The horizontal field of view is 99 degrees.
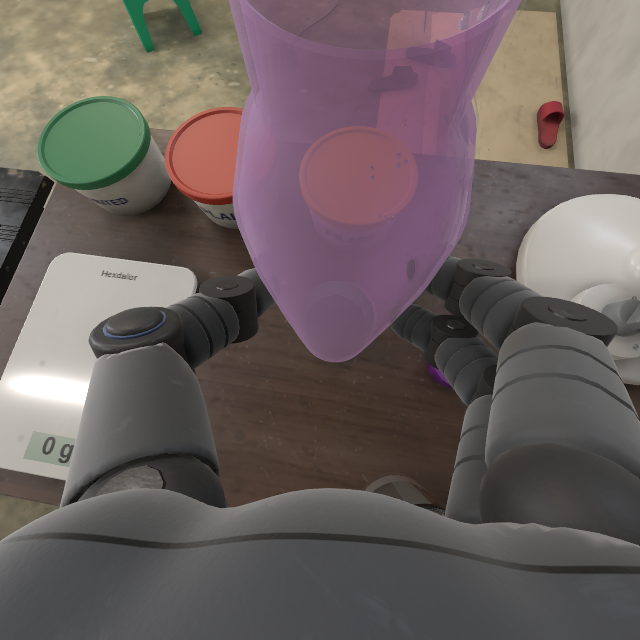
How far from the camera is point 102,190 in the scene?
0.287 meters

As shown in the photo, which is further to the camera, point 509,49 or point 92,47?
point 92,47

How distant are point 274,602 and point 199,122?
372 millimetres

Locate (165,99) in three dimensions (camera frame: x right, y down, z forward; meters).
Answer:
(-0.803, -1.146, 1.422)

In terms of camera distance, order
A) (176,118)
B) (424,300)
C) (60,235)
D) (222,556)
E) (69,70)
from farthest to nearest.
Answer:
(69,70)
(176,118)
(60,235)
(424,300)
(222,556)

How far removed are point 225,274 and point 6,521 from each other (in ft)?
4.602

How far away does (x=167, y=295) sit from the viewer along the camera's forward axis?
0.289 metres

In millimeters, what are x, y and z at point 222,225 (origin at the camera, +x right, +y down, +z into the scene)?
(-115, -112, 323)

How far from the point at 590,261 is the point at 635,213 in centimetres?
8.7

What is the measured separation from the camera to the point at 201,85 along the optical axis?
143.8 centimetres

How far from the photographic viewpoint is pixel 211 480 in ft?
0.184

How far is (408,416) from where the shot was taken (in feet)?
0.881

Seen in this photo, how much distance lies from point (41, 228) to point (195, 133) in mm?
234

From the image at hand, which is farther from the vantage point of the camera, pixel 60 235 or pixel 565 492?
pixel 60 235

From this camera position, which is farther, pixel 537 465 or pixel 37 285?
pixel 37 285

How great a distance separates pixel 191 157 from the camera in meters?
0.276

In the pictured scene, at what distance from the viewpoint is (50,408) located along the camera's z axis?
264 mm

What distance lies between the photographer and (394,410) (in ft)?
0.887

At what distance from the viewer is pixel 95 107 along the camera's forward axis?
297 millimetres

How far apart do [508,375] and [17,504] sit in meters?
1.573

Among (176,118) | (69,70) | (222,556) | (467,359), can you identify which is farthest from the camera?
(69,70)

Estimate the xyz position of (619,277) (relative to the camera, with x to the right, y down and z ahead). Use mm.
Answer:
(283, -40, 259)

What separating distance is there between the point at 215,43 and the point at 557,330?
219.7 centimetres
